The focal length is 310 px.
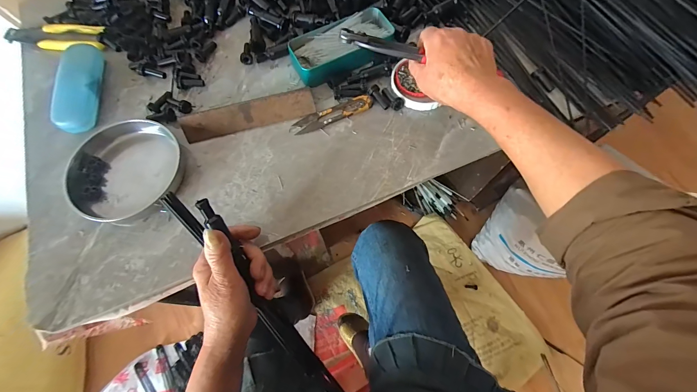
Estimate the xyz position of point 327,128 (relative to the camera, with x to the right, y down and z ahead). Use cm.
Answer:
(-3.0, -9.6, 43.6)

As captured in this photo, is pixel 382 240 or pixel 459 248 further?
pixel 459 248

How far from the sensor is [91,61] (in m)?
0.48

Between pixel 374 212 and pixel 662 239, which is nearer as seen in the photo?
pixel 662 239

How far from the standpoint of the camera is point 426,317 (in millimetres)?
487

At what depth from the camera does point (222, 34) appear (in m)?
0.51

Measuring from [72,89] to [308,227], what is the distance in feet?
1.33

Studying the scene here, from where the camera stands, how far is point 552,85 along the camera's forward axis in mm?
445

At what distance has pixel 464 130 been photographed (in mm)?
426

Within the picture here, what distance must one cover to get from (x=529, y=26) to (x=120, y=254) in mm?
650

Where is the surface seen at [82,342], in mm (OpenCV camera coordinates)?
(-886, 488, 1030)

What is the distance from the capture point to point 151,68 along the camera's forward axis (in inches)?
19.10

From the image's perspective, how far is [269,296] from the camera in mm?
362

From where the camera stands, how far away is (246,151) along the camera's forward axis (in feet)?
1.41

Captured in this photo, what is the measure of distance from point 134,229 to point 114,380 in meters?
1.03

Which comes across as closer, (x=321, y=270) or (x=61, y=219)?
(x=61, y=219)

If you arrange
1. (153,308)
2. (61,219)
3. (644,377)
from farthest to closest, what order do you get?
1. (153,308)
2. (61,219)
3. (644,377)

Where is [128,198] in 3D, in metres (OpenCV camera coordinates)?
(-0.292, 0.003, 0.410)

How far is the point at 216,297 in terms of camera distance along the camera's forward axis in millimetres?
316

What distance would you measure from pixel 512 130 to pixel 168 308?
1.24m

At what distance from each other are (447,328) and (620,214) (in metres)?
0.34

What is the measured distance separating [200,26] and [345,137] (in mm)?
317

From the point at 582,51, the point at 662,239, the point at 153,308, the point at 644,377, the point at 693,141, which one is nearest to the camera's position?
the point at 644,377
